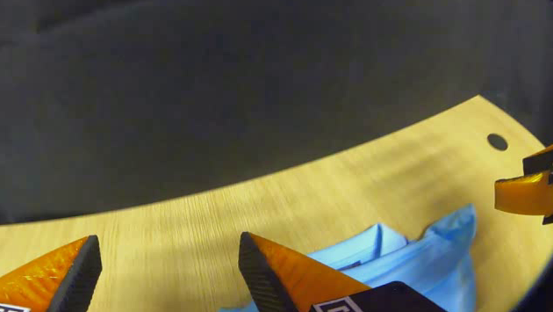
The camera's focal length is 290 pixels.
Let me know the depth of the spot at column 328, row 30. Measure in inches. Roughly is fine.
11
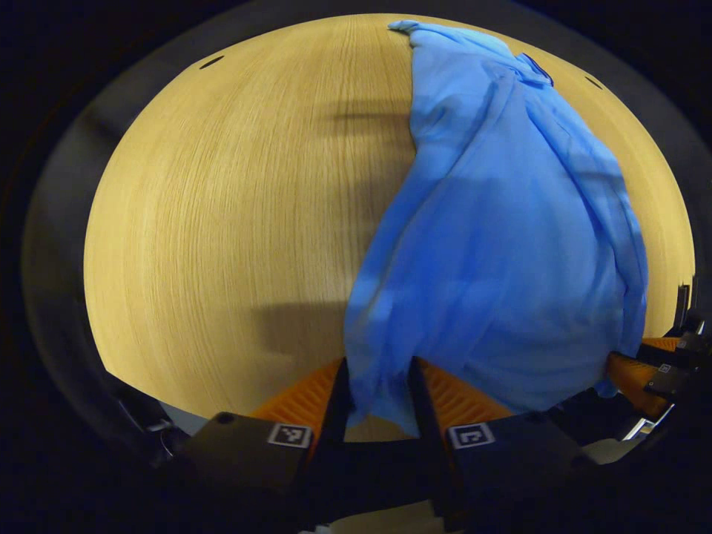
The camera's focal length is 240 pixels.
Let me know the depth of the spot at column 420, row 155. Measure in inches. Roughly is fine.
6
